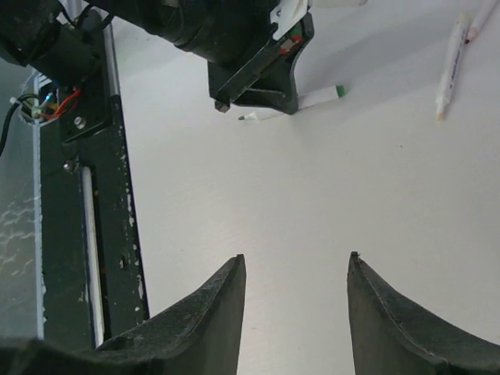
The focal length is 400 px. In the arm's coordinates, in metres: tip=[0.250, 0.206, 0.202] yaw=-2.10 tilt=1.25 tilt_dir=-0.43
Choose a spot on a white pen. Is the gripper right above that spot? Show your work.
White pen: at (462, 23)
Where the gripper would land: (365, 319)
Gap right in the image ≈ 0.107 m
Gap up in the image ≈ 0.264 m
Image right, in the arm's axes = (cos(yaw), sin(yaw)) = (cos(-2.10), sin(-2.10)) = (-0.505, -0.863)
Image up, in the arm's axes = (-sin(yaw), cos(yaw)) = (0.863, -0.505)
Move = gap right × image right + gap up × image up = 0.107 × (-0.505, -0.863) + 0.264 × (0.863, -0.505) = (0.174, -0.226) m
New position = tip + move = (0.250, 0.206) + (0.174, -0.226) = (0.424, -0.020) m
Distance to move = √(0.174² + (-0.226)²) = 0.285 m
Lined up (within 0.02 m)? 0.285 ≥ 0.02, so no
